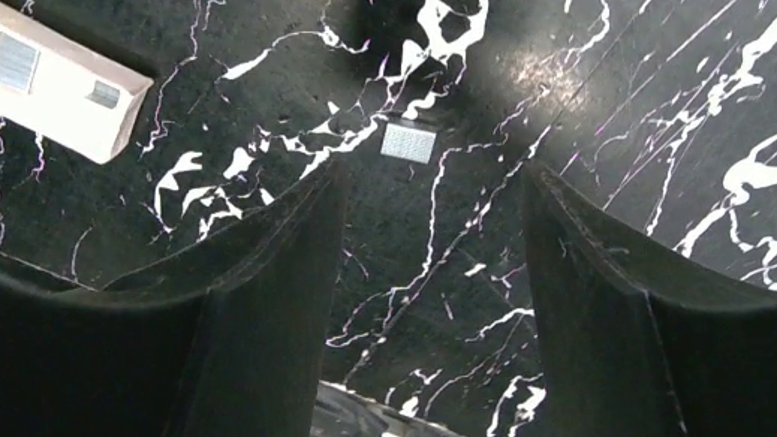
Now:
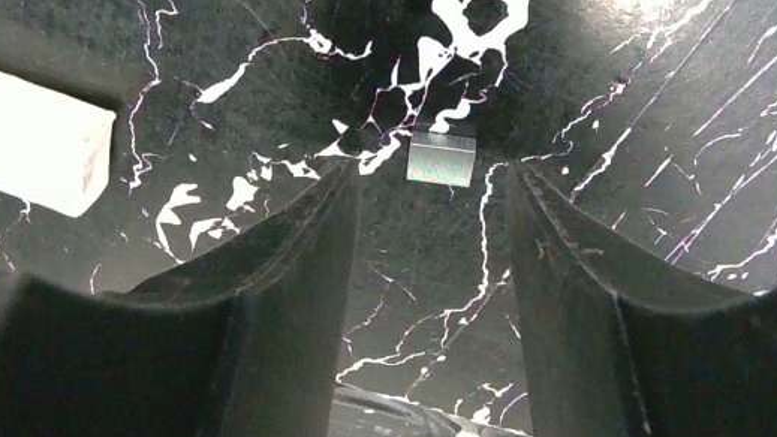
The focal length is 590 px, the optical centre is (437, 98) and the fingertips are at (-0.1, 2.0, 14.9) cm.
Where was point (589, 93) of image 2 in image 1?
[522, 94]
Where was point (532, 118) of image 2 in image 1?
[479, 112]
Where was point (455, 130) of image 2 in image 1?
[422, 118]
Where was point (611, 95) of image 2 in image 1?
[538, 97]
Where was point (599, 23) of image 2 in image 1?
[532, 41]
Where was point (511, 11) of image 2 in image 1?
[472, 26]
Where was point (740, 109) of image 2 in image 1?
[626, 116]
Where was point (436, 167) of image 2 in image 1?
[404, 148]
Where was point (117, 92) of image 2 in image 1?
[157, 63]
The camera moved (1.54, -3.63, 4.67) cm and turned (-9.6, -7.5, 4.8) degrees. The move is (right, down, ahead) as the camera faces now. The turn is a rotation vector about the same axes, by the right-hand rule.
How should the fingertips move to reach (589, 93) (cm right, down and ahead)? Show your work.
In image 1: (522, 94)
Lens distortion: small
With the camera's turn undone = (522, 94) rotated by (9.6, 7.5, -4.8) degrees = (600, -18)
Shift in y = -18 - 93 = -111 px
Pixels from centre = -18 - 98 = -116 px
Depth = (focal length * move down - pixels from centre * move ahead) / shift = (590 * (-3.63) - (-116) * 4.67) / (-111) = (-2141.7 - (-541.72)) / (-111) = -1599.98 / (-111) = 14.4 cm
Right of the camera = (x - centre x) * depth / focal length = (589 - 437) * 14.4 / 590 = 3.7 cm
Down from the camera = (y - centre y) * depth / focal length = (93 - 98) * 14.4 / 590 = -0.1 cm
Offset = (right, down, depth) - fingertips = (3.7, -0.1, 14.4) - (-0.1, 2.0, 14.9) = (3.8, -2.1, -0.5) cm
Would closing now pinch that exact spot? maybe
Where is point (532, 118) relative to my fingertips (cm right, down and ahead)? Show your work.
In image 1: (479, 112)
Lens distortion: small
With the camera's turn undone = (479, 112) rotated by (9.6, 7.5, -4.8) degrees = (556, 5)
Shift in y = 5 - 118 = -113 px
Pixels from centre = 5 - 98 = -93 px
Depth = (focal length * move down - pixels from centre * move ahead) / shift = (590 * (-3.63) - (-93) * 4.67) / (-113) = (-2141.7 - (-434.31)) / (-113) = -1707.39 / (-113) = 15.1 cm
Right of the camera = (x - centre x) * depth / focal length = (532 - 437) * 15.1 / 590 = 2.4 cm
Down from the camera = (y - centre y) * depth / focal length = (118 - 98) * 15.1 / 590 = 0.5 cm
Offset = (right, down, depth) - fingertips = (2.4, 0.5, 15.1) - (-0.1, 2.0, 14.9) = (2.5, -1.5, 0.2) cm
Would closing now pinch that exact spot? maybe
